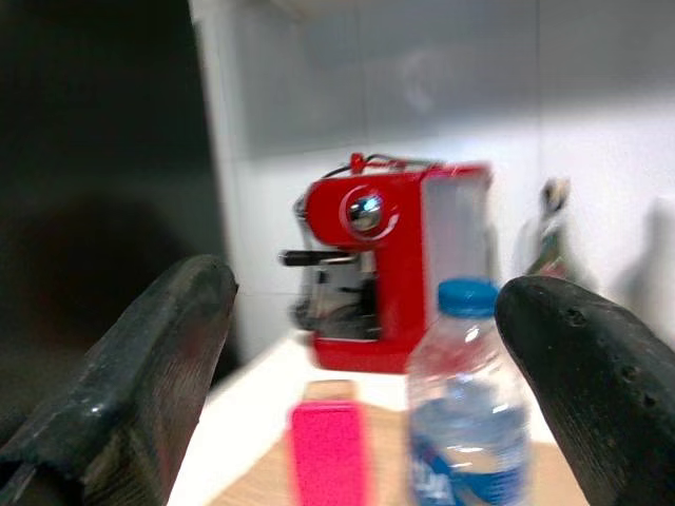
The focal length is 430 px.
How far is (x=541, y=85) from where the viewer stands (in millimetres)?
644

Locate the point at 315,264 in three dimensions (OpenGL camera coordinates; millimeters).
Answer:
(-37, -25, -681)

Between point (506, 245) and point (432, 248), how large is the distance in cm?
21.8

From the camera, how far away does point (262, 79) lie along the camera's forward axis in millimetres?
816

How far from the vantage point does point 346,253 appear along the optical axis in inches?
25.42

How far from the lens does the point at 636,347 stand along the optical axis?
0.064 metres

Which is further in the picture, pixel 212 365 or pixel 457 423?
pixel 457 423

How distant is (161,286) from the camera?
0.253 feet

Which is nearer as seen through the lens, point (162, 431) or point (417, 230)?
point (162, 431)

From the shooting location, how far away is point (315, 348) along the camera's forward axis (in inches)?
24.20

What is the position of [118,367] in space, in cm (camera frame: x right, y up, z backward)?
(-3.1, -1.7, -5.9)

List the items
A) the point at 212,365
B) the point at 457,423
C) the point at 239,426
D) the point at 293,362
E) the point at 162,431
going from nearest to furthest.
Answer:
the point at 162,431 → the point at 212,365 → the point at 457,423 → the point at 239,426 → the point at 293,362

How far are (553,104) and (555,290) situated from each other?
26.13 inches

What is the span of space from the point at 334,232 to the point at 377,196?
0.073 meters

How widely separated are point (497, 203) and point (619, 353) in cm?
66.3

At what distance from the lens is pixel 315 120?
0.799 m

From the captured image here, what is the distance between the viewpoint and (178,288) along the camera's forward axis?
7.7cm
